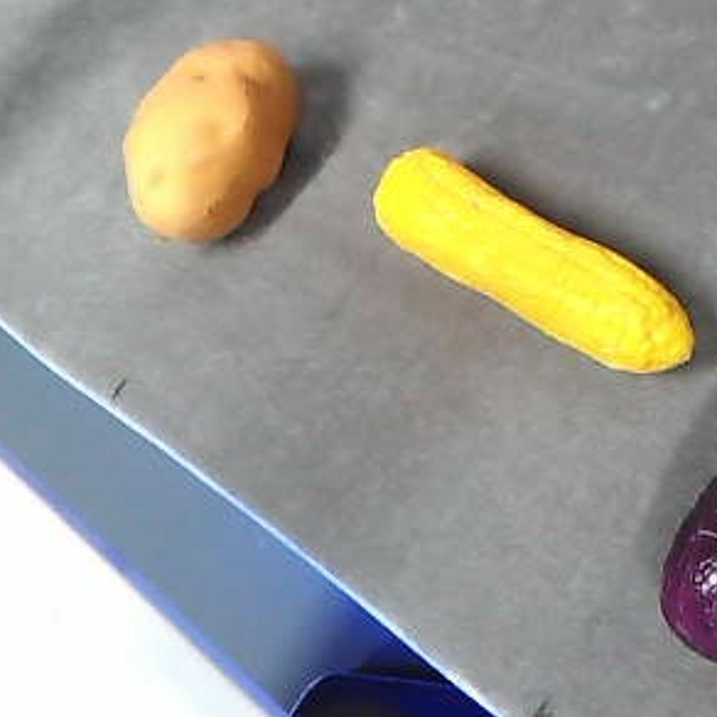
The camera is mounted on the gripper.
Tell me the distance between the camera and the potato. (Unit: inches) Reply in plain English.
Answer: 17.5 in, roughly.
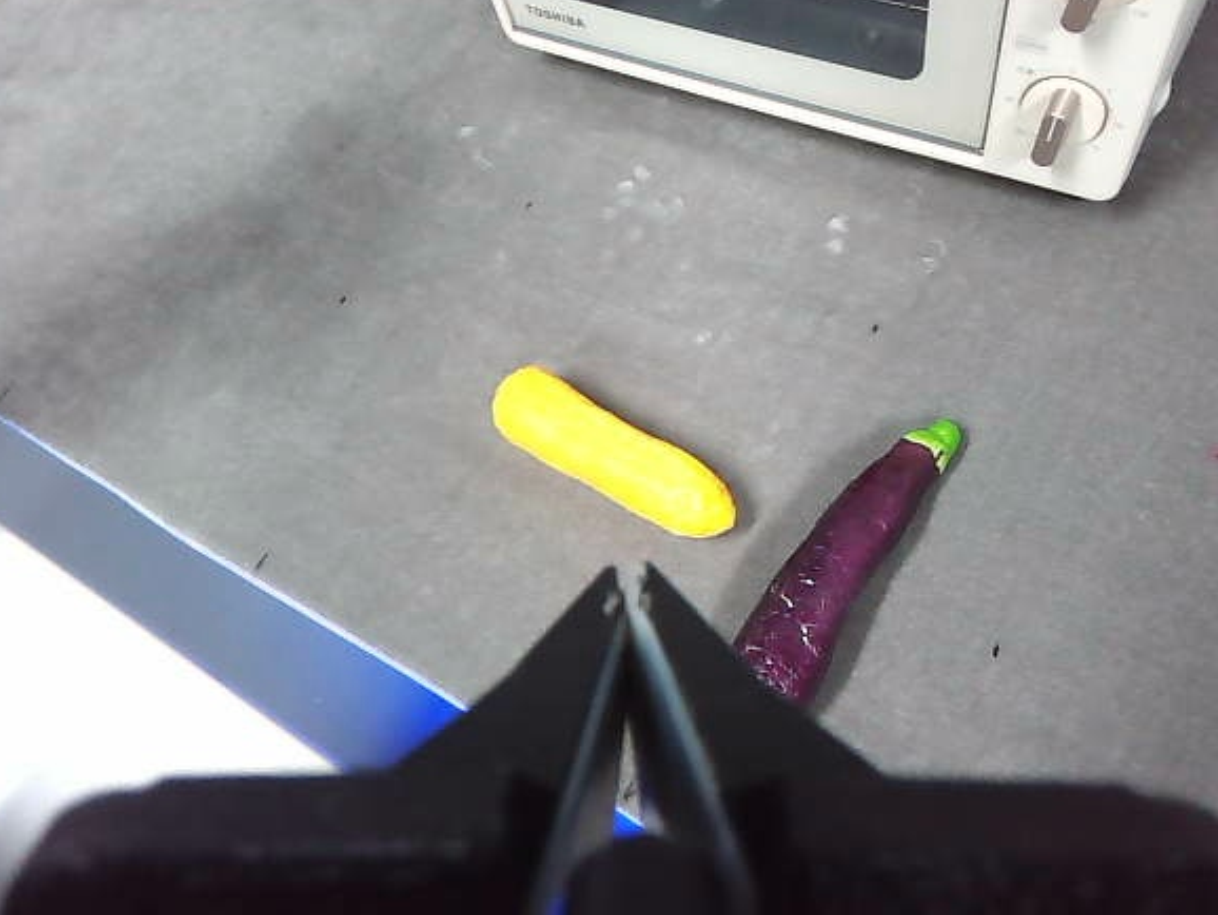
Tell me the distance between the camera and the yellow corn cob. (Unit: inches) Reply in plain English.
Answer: 16.9 in, roughly.
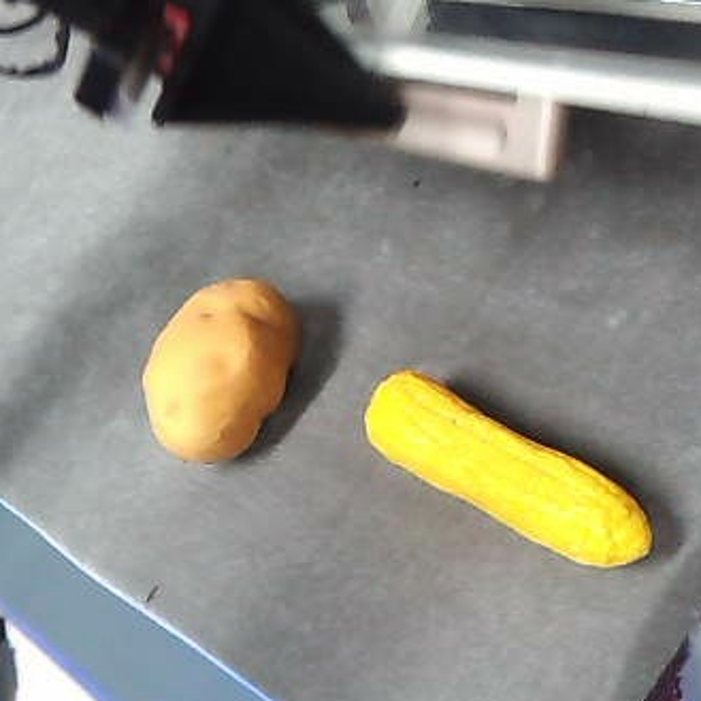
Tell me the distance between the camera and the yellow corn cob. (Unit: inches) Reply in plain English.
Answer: 14.2 in, roughly.
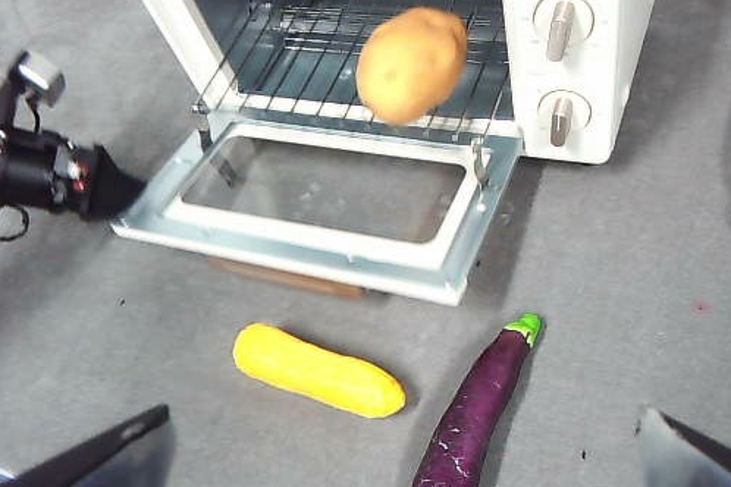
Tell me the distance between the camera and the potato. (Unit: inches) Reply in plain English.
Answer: 17.4 in, roughly.
